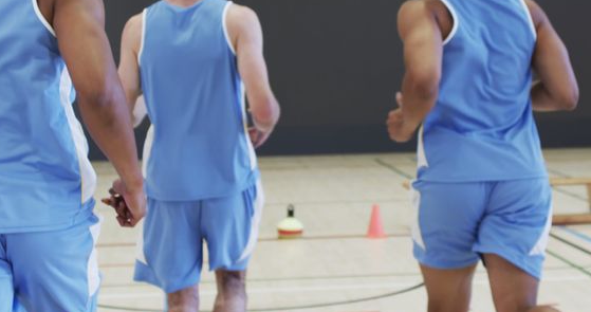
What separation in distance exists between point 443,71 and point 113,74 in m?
1.01

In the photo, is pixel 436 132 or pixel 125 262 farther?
pixel 125 262

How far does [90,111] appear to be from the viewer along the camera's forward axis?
2139mm

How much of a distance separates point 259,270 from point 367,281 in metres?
0.74

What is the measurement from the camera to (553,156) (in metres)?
12.0

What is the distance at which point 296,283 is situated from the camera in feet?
19.2

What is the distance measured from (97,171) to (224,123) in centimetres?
859

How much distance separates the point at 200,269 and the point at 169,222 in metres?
0.20

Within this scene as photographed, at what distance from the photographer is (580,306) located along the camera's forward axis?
5.12m

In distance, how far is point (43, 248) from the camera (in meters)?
2.18

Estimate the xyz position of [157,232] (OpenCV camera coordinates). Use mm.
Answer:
(-436, 239, 3418)

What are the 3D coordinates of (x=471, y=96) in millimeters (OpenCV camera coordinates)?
(469, -158, 2833)

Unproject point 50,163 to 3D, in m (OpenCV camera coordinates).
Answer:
(-0.49, 0.01, 2.19)

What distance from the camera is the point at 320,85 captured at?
12125 mm

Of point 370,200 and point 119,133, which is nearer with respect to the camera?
point 119,133

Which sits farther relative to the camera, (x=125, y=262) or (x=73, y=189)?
(x=125, y=262)

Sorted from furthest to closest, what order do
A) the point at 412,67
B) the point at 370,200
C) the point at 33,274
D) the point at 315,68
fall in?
the point at 315,68 → the point at 370,200 → the point at 412,67 → the point at 33,274

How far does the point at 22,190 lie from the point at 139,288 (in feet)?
12.4

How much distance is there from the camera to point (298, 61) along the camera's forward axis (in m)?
12.1

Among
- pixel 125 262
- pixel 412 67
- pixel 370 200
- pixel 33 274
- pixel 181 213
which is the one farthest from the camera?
pixel 370 200

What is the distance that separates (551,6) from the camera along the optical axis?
40.5 ft

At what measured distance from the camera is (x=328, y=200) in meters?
8.93

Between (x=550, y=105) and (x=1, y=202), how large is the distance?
155 centimetres
